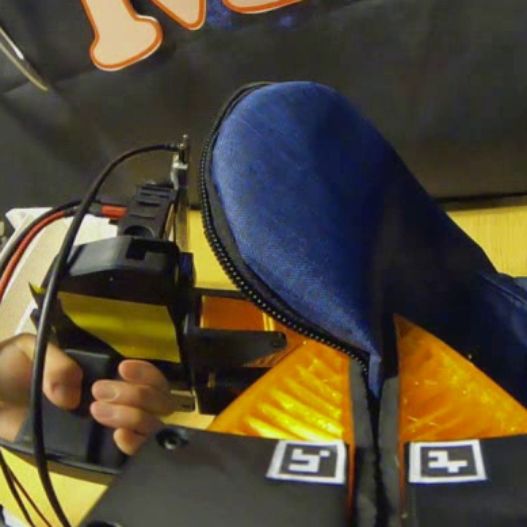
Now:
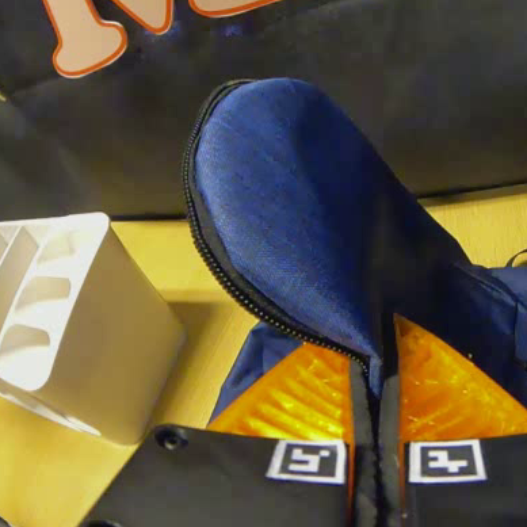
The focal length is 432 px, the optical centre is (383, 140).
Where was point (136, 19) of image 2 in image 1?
[170, 14]
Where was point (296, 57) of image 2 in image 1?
[330, 55]
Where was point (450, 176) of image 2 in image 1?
[484, 181]
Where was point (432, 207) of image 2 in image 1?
[460, 212]
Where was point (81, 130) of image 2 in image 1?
[121, 121]
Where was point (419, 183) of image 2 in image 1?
[451, 187]
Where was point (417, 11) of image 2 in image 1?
[454, 10]
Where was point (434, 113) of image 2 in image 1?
[471, 115]
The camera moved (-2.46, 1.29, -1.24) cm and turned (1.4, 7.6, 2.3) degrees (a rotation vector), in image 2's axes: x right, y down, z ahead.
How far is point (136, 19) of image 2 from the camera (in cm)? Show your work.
In image 1: (170, 14)
Lens distortion: too large to triangulate
Depth ≈ 41.0 cm
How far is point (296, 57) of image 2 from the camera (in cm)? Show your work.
In image 1: (330, 55)
Lens distortion: too large to triangulate
Depth ≈ 44.3 cm
